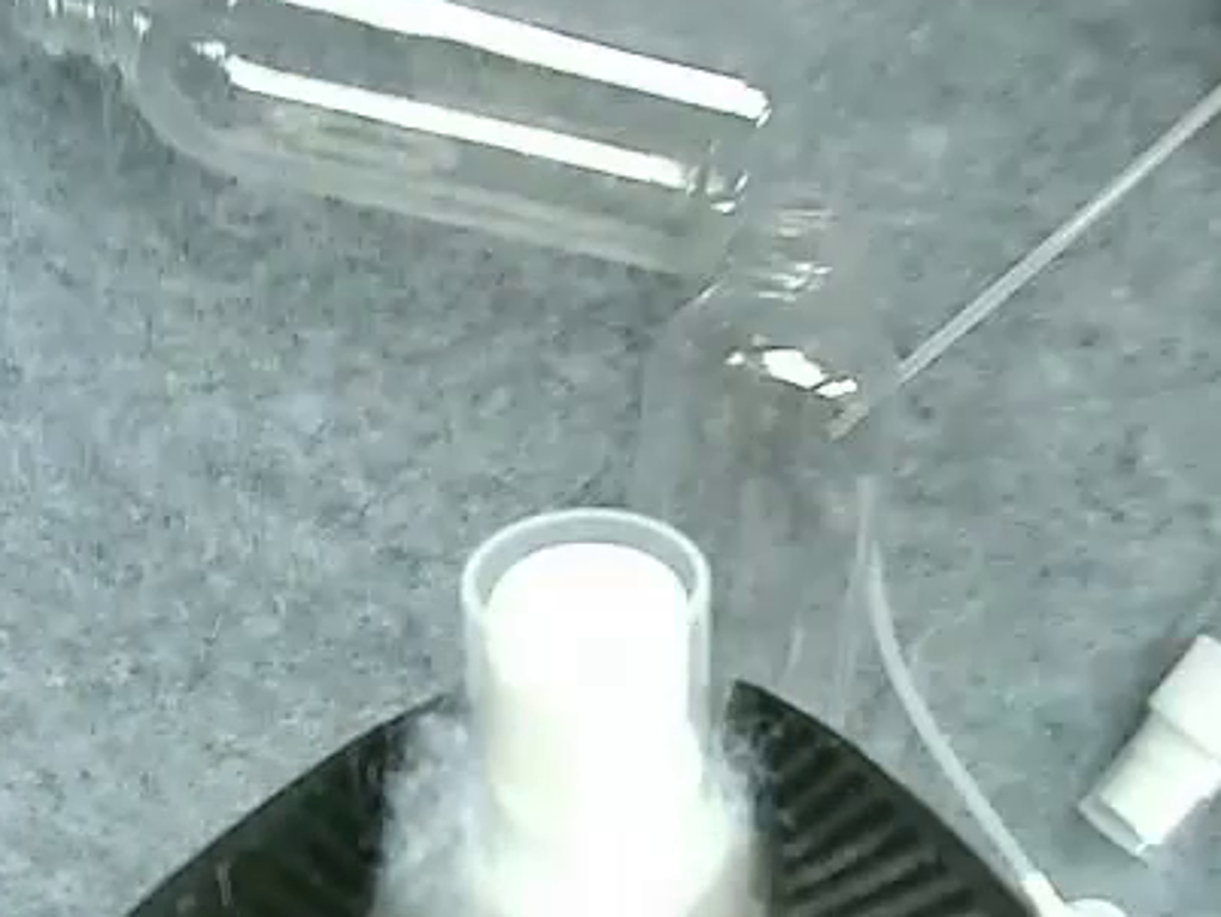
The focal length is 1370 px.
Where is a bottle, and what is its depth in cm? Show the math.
Location: (369, 86)
Endpoints: (14, 0), (745, 170)
Size in the image = sqrt((745 - 14)**2 + (170 - 0)**2) = 751 px
Physical size ~ 12.2 cm
Depth = focal length * physical size / size in the image = 1370 * 12.2 / 751 = 22.3 cm
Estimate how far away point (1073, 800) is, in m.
0.273
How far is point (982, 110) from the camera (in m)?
0.236
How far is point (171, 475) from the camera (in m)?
0.242
